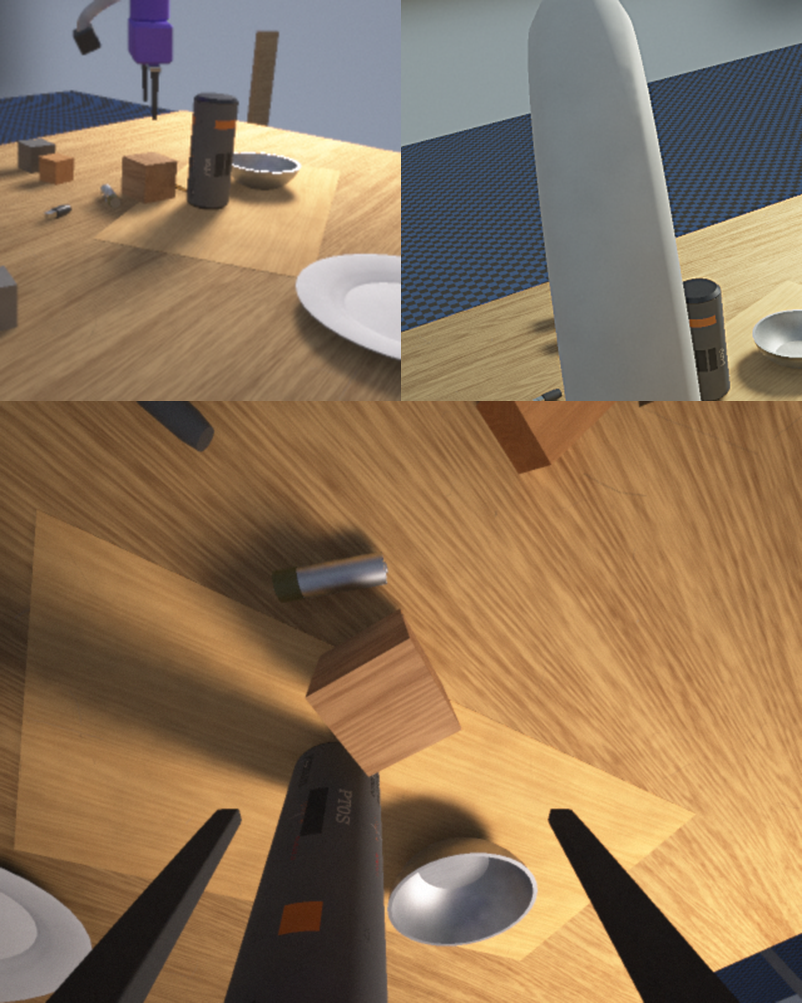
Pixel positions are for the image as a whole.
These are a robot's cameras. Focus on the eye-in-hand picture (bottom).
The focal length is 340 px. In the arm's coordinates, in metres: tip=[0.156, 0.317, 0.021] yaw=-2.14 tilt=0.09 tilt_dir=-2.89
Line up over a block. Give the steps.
Block: at (382, 694)
Going straight down, the gripper lands at: (385, 706)
Error right in the image ≈ -0.002 m
Error up in the image ≈ 0.006 m
Image right, in the arm's axes = (cos(yaw), sin(yaw)) = (cos(-2.14), sin(-2.14)) = (-0.539, -0.842)
Image up, in the arm's axes = (-sin(yaw), cos(yaw)) = (0.842, -0.539)
Move = error right · image right + error up · image up = -0.002 · (-0.539, -0.842) + 0.006 · (0.842, -0.539) = (0.006, -0.002) m
Target = tip + move = (0.156, 0.317) + (0.006, -0.002) = (0.162, 0.315) m
Distance to move = √(0.006² + (-0.002)²) = 0.006 m
Lined up before moving (within 0.02 m)? 0.006 < 0.02, so yes
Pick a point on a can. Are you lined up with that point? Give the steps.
Can: at (320, 892)
Going straight down, the gripper lands at: (385, 706)
Error right in the image ≈ -0.026 m
Error up in the image ≈ -0.048 m
Image right, in the arm's axes = (cos(yaw), sin(yaw)) = (cos(-2.14), sin(-2.14)) = (-0.539, -0.842)
Image up, in the arm's axes = (-sin(yaw), cos(yaw)) = (0.842, -0.539)
Move = error right · image right + error up · image up = -0.026 · (-0.539, -0.842) + (-0.048) · (0.842, -0.539) = (-0.026, 0.048) m
Target = tip + move = (0.156, 0.317) + (-0.026, 0.048) = (0.130, 0.365) m
Distance to move = √((-0.026)² + 0.048²) = 0.055 m
Lined up (within 0.02 m)? 0.055 ≥ 0.02, so no
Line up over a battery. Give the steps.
Battery: at (329, 576)
Going straight down, the gripper lands at: (385, 706)
Error right in the image ≈ -0.023 m
Error up in the image ≈ 0.046 m
Image right, in the arm's axes = (cos(yaw), sin(yaw)) = (cos(-2.14), sin(-2.14)) = (-0.539, -0.842)
Image up, in the arm's axes = (-sin(yaw), cos(yaw)) = (0.842, -0.539)
Move = error right · image right + error up · image up = -0.023 · (-0.539, -0.842) + 0.046 · (0.842, -0.539) = (0.051, -0.005) m
Target = tip + move = (0.156, 0.317) + (0.051, -0.005) = (0.207, 0.312) m
Distance to move = √(0.051² + (-0.005)²) = 0.051 m
Lined up before moving (within 0.02 m)? 0.051 ≥ 0.02, so no
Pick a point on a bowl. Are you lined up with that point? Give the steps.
Bowl: at (459, 892)
Going straight down, the gripper lands at: (385, 706)
Error right in the image ≈ 0.059 m
Error up in the image ≈ -0.198 m
Image right, in the arm's axes = (cos(yaw), sin(yaw)) = (cos(-2.14), sin(-2.14)) = (-0.539, -0.842)
Image up, in the arm's axes = (-sin(yaw), cos(yaw)) = (0.842, -0.539)
Move = error right · image right + error up · image up = 0.059 · (-0.539, -0.842) + (-0.198) · (0.842, -0.539) = (-0.199, 0.057) m
Target = tip + move = (0.156, 0.317) + (-0.199, 0.057) = (-0.043, 0.374) m
Distance to move = √((-0.199)² + 0.057²) = 0.207 m
Lined up (within 0.02 m)? 0.207 ≥ 0.02, so no
